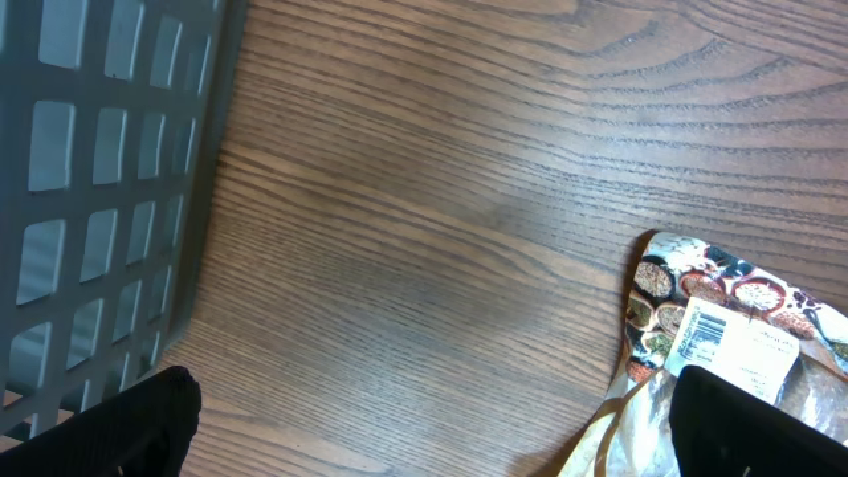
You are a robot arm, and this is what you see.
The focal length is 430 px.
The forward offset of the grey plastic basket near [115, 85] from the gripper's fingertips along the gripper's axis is 0.078 metres.
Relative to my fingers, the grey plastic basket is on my left.
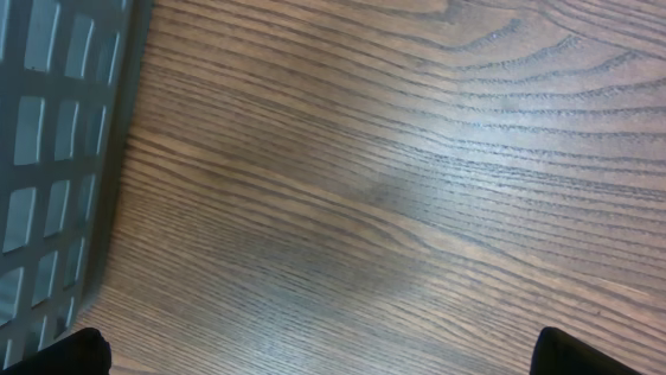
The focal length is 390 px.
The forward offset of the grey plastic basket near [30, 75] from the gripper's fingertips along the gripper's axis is 0.076 metres.
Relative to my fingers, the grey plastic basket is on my left.
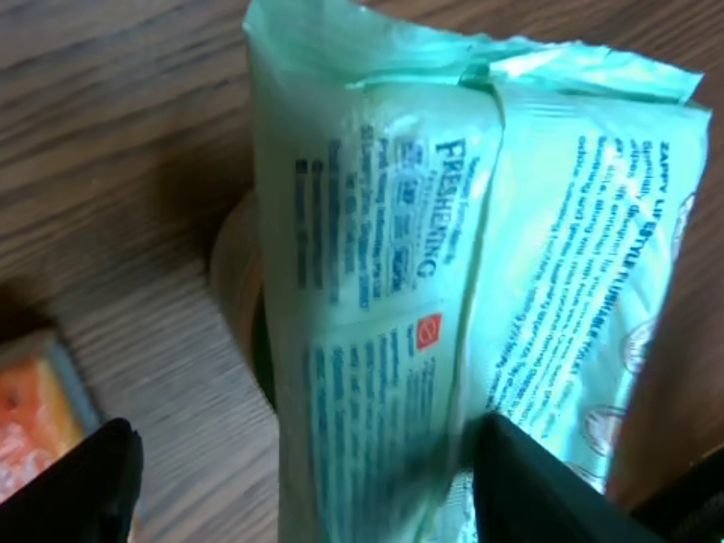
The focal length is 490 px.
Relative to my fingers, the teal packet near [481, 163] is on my right.
